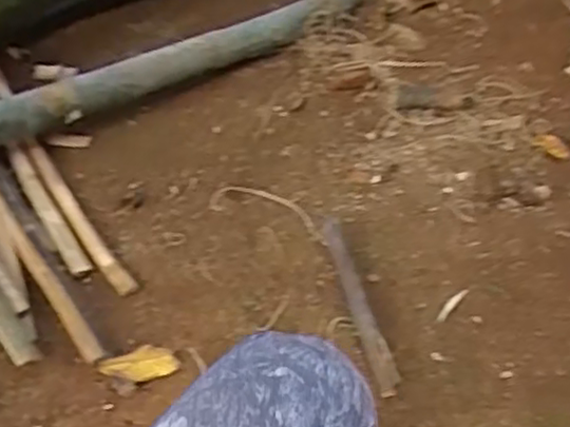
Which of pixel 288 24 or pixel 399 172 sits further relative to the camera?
pixel 288 24

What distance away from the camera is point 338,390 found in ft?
1.48

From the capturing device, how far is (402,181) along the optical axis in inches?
52.41

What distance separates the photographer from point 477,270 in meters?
1.16

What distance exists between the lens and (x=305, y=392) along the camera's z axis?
0.44 metres

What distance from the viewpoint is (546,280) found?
114.0cm

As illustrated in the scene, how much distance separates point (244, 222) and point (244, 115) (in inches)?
14.47

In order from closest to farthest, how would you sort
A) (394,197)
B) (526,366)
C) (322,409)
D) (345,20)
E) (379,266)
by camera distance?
(322,409), (526,366), (379,266), (394,197), (345,20)

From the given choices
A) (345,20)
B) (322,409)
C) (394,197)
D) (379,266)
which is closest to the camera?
(322,409)

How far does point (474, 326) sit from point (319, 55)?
2.805 ft

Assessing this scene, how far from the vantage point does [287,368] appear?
0.45m

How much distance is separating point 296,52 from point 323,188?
1.566 feet

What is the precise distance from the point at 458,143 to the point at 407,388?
0.61 metres

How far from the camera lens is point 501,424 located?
3.103 feet

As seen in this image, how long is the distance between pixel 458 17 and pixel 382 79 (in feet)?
1.21

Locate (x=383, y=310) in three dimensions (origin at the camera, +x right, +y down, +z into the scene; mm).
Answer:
(144, 142, 1073)

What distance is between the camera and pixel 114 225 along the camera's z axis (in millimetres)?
1264

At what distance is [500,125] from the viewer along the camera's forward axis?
1.45 meters

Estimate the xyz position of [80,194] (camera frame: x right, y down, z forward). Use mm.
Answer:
(-376, -35, 1361)

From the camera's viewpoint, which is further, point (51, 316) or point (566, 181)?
point (566, 181)

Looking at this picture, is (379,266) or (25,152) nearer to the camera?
(379,266)

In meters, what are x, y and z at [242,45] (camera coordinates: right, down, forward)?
(-0.092, -0.364, 1.600)

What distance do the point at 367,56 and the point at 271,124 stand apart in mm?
383
